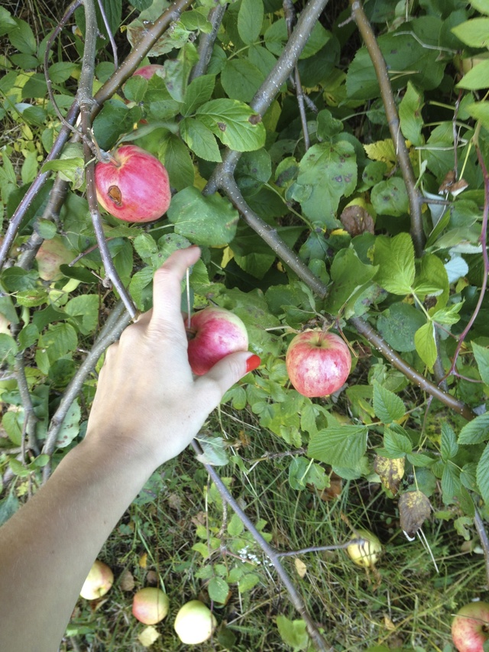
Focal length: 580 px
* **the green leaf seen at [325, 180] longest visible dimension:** 8 cm.
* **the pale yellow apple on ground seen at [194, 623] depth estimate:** 84 cm.
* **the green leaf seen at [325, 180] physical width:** 5 cm.
